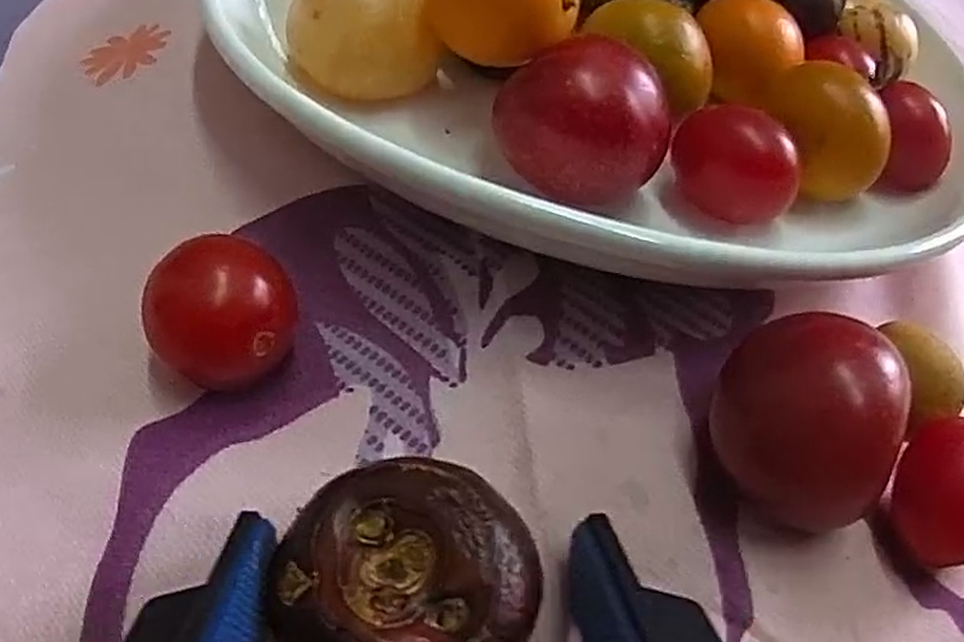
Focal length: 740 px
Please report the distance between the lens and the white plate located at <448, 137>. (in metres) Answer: 0.184 metres
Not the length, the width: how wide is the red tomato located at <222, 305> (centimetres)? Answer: 3.0 centimetres
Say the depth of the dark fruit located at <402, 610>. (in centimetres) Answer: 10.2 centimetres
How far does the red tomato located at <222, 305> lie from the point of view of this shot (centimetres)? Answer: 13.1 centimetres
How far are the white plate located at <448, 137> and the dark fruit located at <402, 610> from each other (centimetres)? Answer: 12.4 centimetres
